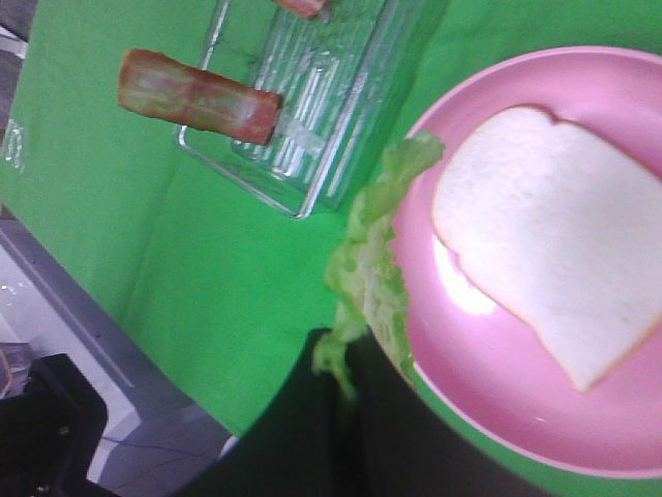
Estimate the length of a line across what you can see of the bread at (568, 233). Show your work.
Actual span ≈ 13.3 cm
Endpoints: (471, 134), (656, 322)
Apparent span = √((656 − 471)² + (322 − 134)²) = 264 px
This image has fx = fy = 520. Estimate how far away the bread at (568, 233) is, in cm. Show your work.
Distance = focal length × actual span ÷ apparent span = 520 × 13.3 ÷ 264 = 26.2 cm
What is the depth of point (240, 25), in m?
0.42
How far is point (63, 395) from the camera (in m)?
0.48
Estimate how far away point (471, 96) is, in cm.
29.7
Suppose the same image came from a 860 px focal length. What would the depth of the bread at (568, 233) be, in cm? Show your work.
Distance = focal length × actual span ÷ apparent span = 860 × 13.3 ÷ 264 = 43.3 cm
